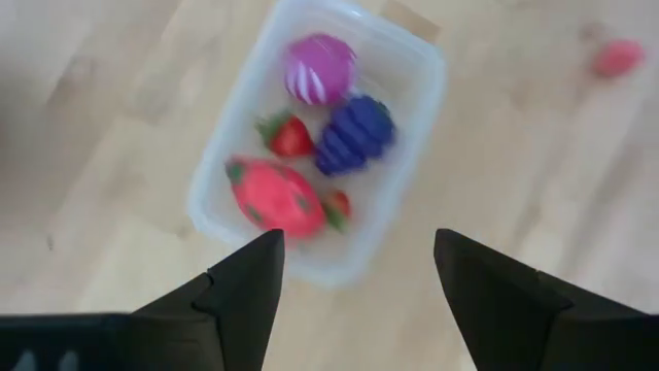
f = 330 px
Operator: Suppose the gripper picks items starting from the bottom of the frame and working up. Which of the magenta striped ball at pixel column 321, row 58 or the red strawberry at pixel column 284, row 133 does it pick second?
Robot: the magenta striped ball
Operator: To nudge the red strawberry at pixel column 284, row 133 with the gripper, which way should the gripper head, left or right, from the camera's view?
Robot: left
